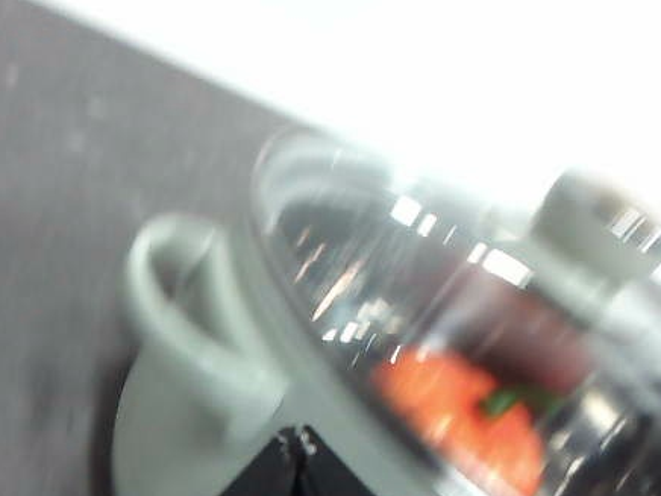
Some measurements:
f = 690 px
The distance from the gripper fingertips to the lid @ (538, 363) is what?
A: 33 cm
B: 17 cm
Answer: B
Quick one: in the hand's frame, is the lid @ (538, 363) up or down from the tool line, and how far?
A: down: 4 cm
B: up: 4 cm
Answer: A
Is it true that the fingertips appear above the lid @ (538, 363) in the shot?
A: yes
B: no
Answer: B
